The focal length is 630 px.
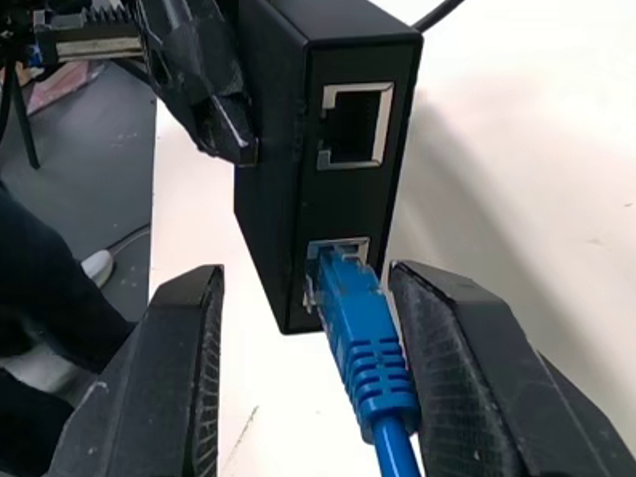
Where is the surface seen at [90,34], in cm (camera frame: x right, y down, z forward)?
(-7.3, -6.6, 19.5)

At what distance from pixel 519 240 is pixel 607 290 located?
34mm

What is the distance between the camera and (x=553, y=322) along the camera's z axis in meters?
0.205

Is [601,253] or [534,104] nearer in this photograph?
[601,253]

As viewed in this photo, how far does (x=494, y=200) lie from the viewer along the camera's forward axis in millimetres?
245

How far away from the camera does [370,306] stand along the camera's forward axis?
103 millimetres

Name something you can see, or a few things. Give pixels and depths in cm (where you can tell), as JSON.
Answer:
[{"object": "blue Ethernet cable", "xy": [372, 381]}, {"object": "box", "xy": [301, 133], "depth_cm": 10.7}]

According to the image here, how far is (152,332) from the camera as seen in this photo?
0.234 ft

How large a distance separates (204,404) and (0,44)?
24.3 cm

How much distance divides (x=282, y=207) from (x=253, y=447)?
0.122m

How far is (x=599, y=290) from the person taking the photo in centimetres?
20.7

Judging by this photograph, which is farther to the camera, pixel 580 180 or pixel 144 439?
pixel 580 180

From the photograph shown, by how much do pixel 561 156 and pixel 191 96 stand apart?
0.169 meters

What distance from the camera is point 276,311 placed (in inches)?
5.27

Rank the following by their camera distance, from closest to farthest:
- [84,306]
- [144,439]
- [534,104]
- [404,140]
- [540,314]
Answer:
[144,439]
[404,140]
[540,314]
[534,104]
[84,306]

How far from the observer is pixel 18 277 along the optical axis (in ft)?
2.751

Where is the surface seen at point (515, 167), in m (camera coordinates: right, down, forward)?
(0.075, -0.027, 0.251)

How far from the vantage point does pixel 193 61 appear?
123 millimetres
